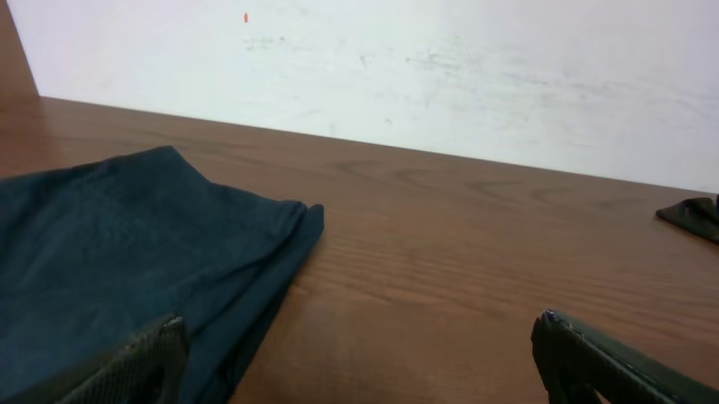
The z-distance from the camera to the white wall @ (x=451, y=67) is 53.6 centimeters.
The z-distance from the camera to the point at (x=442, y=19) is 50.3 centimeters.
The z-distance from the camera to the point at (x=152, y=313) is 22.8 centimeters.
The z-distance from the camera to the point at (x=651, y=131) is 56.9 centimeters.
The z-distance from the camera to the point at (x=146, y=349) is 7.8 centimeters.
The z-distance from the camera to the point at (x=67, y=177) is 33.4 centimeters.
